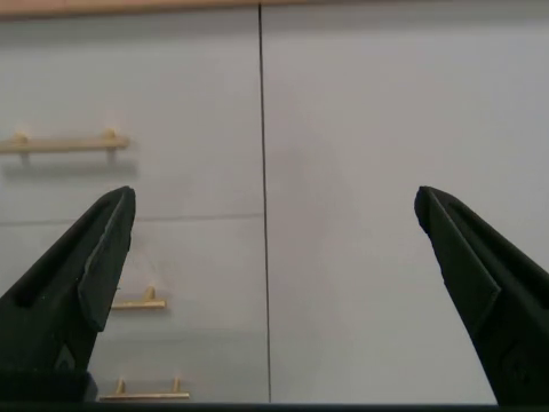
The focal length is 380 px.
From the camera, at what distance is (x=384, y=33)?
0.31 m

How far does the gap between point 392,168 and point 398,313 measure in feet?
0.83

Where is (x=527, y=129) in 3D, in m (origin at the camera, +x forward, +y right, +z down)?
(0.385, 0.252, -0.076)

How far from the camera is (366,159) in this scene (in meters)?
0.39

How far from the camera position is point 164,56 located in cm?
30.9

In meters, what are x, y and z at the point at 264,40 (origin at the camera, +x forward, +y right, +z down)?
(0.309, -0.008, -0.138)

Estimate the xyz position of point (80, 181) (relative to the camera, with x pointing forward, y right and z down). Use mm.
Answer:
(382, -206, -26)

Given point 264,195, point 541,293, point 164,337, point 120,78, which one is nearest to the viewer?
point 541,293

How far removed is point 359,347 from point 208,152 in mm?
414

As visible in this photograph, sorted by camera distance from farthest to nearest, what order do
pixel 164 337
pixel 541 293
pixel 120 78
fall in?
pixel 164 337 → pixel 120 78 → pixel 541 293

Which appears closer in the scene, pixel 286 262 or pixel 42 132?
pixel 42 132

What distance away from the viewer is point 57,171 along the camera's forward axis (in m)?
0.37

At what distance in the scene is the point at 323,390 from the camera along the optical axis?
682 mm

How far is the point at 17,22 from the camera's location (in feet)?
0.93

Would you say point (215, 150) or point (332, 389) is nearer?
point (215, 150)

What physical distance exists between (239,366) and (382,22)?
1.766ft

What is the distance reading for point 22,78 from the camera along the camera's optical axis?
1.018ft

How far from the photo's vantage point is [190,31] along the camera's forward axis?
11.74 inches

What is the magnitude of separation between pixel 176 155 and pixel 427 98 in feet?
0.81

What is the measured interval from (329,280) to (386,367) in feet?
0.83

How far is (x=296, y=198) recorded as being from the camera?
0.42 meters

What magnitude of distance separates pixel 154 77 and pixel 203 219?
0.551 ft

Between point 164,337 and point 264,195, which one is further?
point 164,337
